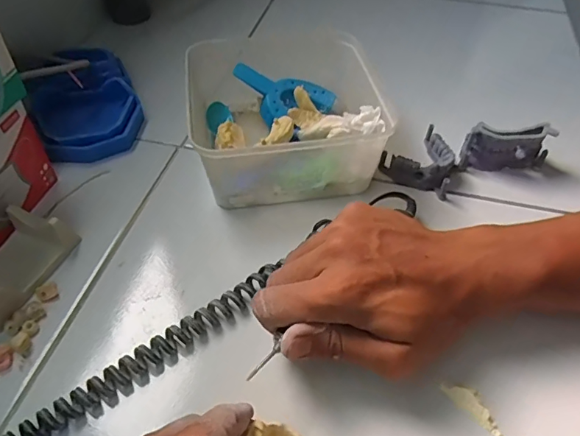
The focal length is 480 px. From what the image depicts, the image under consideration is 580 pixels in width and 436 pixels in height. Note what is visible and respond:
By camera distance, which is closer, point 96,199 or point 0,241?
point 0,241

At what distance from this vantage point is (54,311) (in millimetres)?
337

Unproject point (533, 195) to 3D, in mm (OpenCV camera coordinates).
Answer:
(212, -20, 419)

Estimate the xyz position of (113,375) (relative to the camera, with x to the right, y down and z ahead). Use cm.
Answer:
(-10.9, 9.7, 29.6)

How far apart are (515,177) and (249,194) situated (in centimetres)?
24.2

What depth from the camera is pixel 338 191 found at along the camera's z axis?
404 mm

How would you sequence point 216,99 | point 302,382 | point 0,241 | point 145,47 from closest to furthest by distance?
1. point 302,382
2. point 0,241
3. point 216,99
4. point 145,47

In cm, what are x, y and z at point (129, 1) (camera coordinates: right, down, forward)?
(-19.9, -26.8, 59.6)

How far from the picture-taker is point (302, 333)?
0.27 m

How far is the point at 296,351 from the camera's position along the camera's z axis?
0.874 feet

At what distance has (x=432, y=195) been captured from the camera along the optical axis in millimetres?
416

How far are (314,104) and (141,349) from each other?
273 mm

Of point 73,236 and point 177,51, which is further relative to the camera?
point 177,51

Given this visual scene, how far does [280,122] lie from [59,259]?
0.675 ft

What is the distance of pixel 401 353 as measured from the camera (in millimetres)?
267

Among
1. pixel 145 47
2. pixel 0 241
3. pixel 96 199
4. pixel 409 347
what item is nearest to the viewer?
pixel 409 347

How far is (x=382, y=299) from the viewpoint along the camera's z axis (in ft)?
0.88

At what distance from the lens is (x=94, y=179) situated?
1.380 feet

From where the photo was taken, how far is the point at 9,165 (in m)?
0.36

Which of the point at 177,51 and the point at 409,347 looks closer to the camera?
the point at 409,347

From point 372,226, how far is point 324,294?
0.197ft

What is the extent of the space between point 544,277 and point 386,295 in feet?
0.35

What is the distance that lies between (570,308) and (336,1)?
1.914 feet
